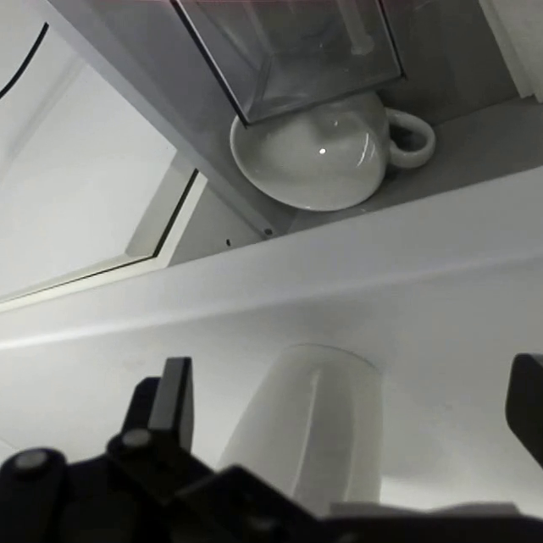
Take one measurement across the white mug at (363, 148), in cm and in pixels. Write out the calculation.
Physical size: about 12.0 cm
Edges: (242, 172), (434, 135)
Size in the image = sqrt((434 - 242)^2 + (172 - 135)^2) = 196 px
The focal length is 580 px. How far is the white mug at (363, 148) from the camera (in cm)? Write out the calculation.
Distance = focal length * physical size / size in the image = 580 * 12.0 / 196 = 35.5 cm
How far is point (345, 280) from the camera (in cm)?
20.5
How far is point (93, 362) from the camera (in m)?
0.373
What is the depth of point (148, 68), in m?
0.344
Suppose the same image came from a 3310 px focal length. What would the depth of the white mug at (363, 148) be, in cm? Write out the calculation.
Distance = focal length * physical size / size in the image = 3310 * 12.0 / 196 = 202.7 cm
